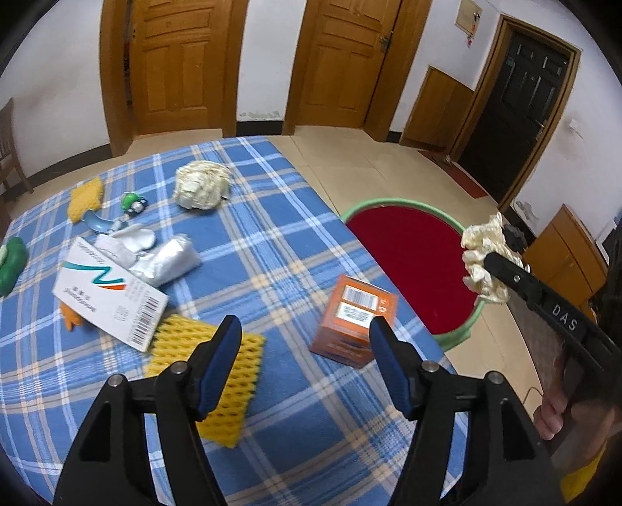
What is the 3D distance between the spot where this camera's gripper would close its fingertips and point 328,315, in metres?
0.02

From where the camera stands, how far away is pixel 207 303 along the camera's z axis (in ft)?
0.60

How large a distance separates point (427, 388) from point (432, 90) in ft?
7.90

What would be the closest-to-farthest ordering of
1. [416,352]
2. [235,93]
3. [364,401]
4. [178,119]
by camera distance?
[416,352], [364,401], [235,93], [178,119]

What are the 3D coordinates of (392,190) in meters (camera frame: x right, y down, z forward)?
(0.536, -0.430, 1.423)

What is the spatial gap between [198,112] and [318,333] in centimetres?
194.9

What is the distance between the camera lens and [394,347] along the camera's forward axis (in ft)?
0.28

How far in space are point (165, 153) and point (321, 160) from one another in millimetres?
1305

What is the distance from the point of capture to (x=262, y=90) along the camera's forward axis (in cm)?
131.5

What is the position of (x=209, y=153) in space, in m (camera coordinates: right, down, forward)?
(-0.156, -0.165, 0.331)

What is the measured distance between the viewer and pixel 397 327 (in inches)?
7.71

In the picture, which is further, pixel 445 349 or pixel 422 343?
pixel 445 349

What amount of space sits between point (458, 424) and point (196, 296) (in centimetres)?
25.5

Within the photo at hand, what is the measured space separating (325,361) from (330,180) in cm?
129.4

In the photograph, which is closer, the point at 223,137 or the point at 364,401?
the point at 364,401

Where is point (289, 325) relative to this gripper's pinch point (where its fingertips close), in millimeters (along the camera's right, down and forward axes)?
(-14, 19, 53)

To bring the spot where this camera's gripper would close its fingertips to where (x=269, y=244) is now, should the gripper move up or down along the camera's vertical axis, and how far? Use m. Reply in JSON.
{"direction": "up", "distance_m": 0.047}

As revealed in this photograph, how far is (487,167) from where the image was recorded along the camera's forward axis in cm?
185.5

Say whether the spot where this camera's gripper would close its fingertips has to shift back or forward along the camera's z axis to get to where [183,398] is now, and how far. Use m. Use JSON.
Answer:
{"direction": "back", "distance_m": 0.072}

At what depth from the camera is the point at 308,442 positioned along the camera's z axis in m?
0.13

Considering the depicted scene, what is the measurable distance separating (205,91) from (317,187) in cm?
117.0

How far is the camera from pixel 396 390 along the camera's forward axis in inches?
2.90

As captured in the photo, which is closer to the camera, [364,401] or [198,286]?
[364,401]

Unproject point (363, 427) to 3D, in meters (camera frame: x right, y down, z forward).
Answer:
(0.040, 0.123, 0.138)

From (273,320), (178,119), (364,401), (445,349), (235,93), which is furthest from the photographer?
(178,119)

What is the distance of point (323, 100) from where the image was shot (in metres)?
1.71

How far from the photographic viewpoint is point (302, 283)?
210mm
